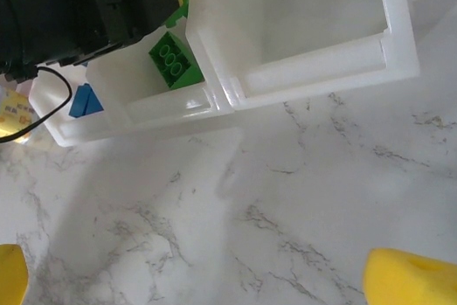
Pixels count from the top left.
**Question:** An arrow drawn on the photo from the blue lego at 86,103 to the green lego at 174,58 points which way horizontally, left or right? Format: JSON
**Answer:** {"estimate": "right"}

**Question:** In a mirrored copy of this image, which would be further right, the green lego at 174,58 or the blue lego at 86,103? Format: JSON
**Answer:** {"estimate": "the blue lego"}

